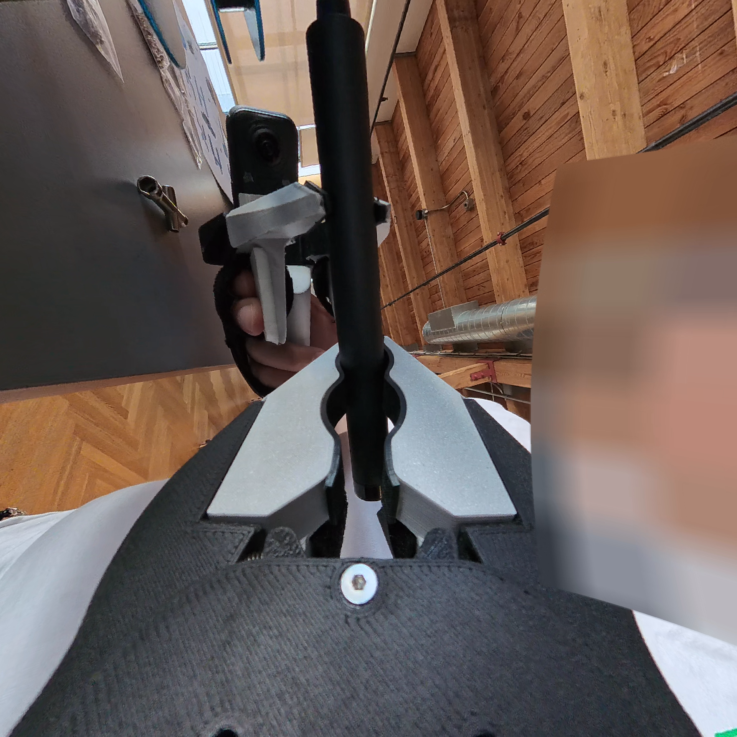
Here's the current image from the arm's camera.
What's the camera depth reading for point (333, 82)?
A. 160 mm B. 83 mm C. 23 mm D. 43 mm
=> B. 83 mm
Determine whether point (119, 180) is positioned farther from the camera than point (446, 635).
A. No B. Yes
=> B. Yes
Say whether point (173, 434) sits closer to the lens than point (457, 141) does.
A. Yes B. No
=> A. Yes
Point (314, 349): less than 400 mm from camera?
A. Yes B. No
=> A. Yes
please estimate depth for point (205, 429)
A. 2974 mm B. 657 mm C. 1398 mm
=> A. 2974 mm
